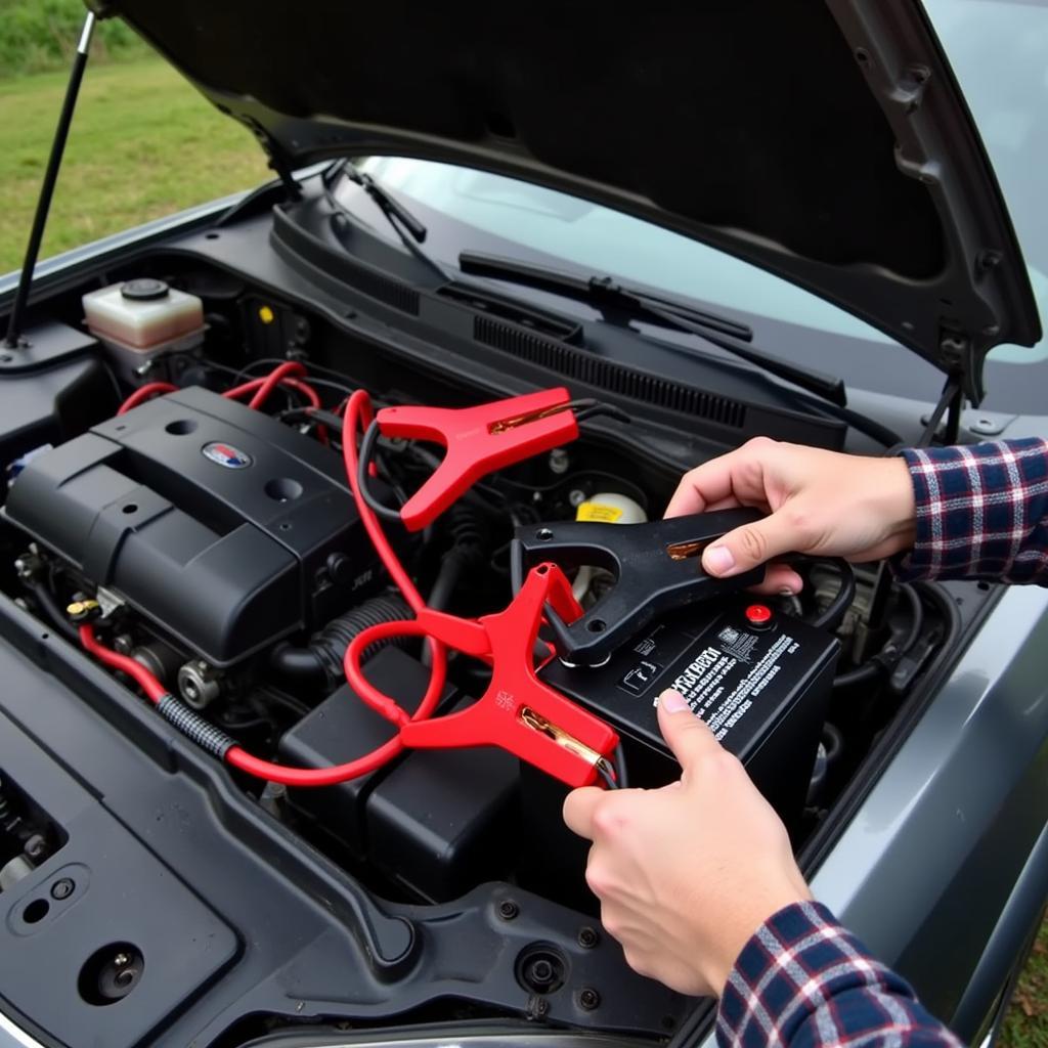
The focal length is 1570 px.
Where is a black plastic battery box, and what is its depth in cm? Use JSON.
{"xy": [409, 792], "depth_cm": 113.4}
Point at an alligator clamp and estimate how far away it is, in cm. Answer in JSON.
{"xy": [508, 690], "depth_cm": 105.0}
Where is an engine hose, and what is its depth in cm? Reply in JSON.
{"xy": [340, 640], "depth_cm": 125.7}
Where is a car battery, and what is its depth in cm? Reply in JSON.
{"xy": [721, 686], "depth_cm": 102.0}
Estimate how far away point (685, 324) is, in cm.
141.1
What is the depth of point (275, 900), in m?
1.092
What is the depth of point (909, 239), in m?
1.178
